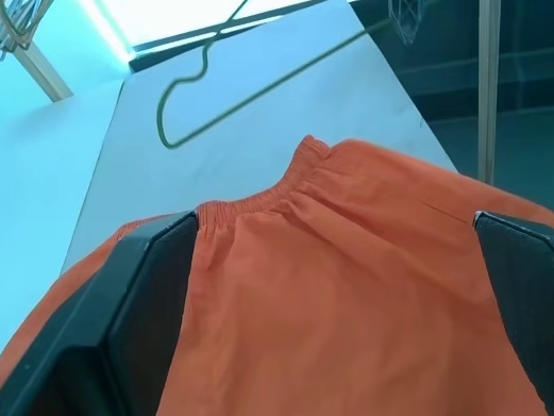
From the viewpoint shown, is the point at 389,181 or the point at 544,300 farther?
the point at 389,181

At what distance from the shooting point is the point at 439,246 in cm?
26.6

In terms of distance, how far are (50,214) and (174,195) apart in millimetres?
177

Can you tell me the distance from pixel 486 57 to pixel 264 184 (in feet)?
1.81

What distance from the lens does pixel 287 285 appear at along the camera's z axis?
29.9 cm

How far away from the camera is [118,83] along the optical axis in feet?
2.40

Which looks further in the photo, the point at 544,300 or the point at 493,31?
the point at 493,31

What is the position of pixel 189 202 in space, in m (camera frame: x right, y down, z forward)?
(-0.089, -0.005, 0.435)

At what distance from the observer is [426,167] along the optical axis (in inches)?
11.45

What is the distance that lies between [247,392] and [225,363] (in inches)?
0.95

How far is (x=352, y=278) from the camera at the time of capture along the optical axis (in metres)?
0.28

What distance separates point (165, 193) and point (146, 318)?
403 mm

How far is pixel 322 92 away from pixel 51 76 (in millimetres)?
533

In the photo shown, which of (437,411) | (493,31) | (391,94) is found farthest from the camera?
(493,31)

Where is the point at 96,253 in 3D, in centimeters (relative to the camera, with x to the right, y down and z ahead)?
(-15.7, 4.0, 37.1)

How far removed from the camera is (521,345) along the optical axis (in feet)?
0.27

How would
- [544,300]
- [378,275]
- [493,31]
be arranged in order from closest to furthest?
[544,300] → [378,275] → [493,31]

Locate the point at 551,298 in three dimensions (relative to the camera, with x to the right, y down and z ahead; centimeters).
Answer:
(5.0, 1.6, 7.3)

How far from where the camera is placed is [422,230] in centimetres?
27.6

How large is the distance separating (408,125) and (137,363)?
1.244 ft

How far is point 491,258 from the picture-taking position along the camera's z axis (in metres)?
0.10

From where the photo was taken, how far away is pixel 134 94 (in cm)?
67.8
